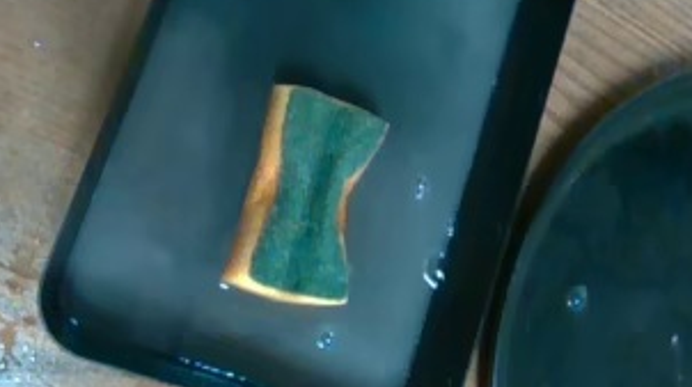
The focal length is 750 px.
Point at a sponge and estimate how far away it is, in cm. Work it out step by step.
Location: (324, 136)
Edge pixels: (280, 302), (336, 98)
Size in pixels = √((336 - 280)² + (302 - 98)²) = 212 px
Physical size ≈ 9.2 cm
Distance = focal length × physical size / size in pixels = 750 × 9.2 / 212 = 32.5 cm
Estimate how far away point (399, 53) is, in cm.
37.4
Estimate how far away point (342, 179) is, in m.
0.329
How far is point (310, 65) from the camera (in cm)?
35.9
